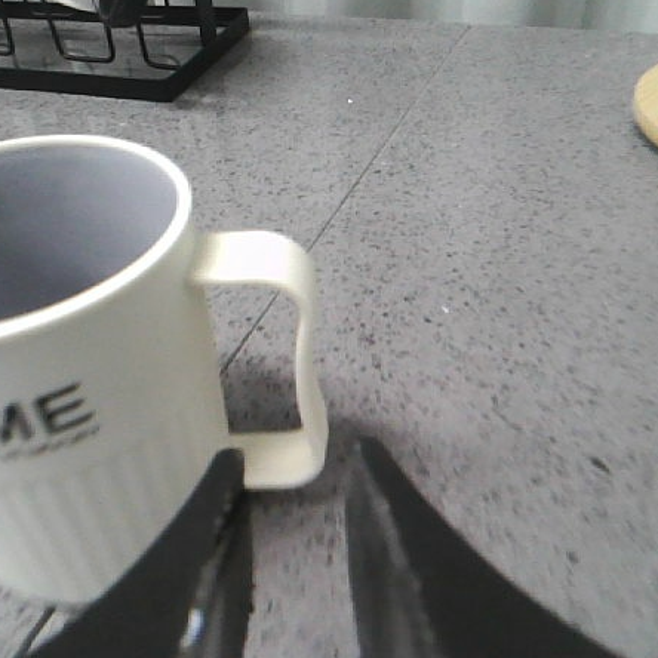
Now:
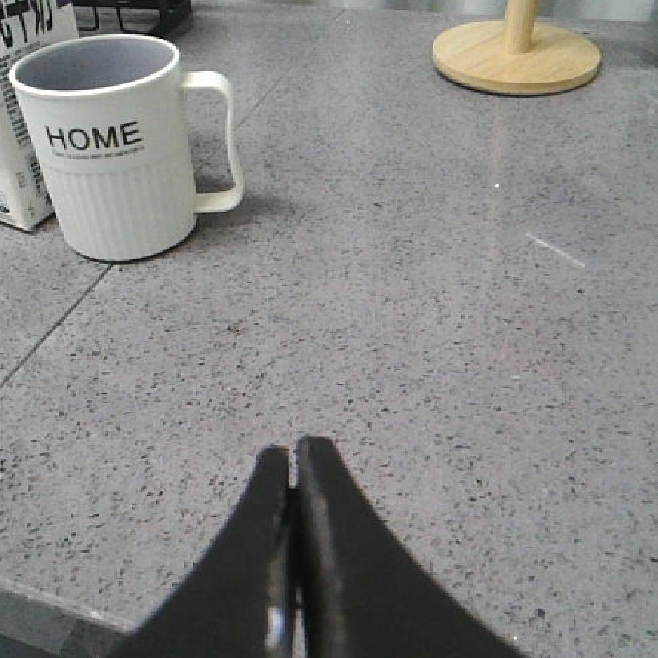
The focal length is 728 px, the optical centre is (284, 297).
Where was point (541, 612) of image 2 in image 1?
out of view
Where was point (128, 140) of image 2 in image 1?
[57, 423]
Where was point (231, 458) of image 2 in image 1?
out of view
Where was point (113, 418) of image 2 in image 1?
out of view
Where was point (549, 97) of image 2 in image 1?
out of view
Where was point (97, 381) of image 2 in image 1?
out of view
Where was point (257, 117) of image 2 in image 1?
[345, 226]
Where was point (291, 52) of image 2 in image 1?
[395, 98]
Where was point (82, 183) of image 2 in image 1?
out of view
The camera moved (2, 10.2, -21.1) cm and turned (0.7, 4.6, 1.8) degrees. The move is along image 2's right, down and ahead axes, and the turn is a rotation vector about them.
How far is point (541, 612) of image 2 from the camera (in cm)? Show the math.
Match in image 1: out of view, so can't triangulate
Depth ≈ 23.1 cm
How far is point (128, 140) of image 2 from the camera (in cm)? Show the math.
Match in image 1: (57, 423)
Lens distortion: small
Corrected for the turn = (57, 423) rotated by (-0.7, -4.6, -1.8) degrees = (-5, 444)
Disparity in y = 444 - 140 = 304 px
Pixels from centre = 444 - 297 = 147 px
Depth = (focal length · move down - pixels from centre · move ahead) / disparity = (728 · 10.2 - 147 · (-21.1)) / 304 = (7425.6 - (-3101.7)) / 304 = 10527.3 / 304 = 34.6 cm
